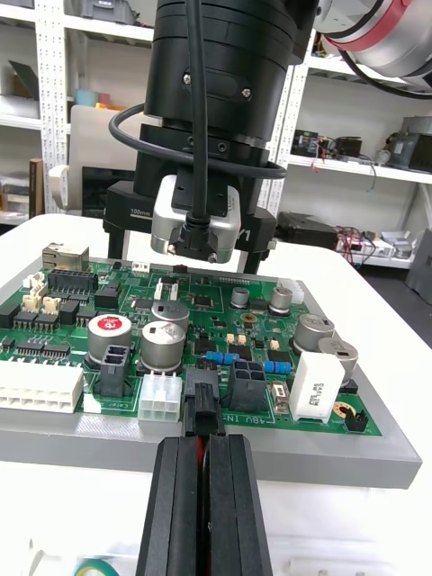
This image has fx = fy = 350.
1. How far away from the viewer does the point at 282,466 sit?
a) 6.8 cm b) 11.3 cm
b
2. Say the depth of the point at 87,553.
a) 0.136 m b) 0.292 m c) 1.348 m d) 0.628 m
a
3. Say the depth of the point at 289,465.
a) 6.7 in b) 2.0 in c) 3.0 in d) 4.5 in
d
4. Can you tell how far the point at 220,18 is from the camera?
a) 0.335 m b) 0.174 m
b
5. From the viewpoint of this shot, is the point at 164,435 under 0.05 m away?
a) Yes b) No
b
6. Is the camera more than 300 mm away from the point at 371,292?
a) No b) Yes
b
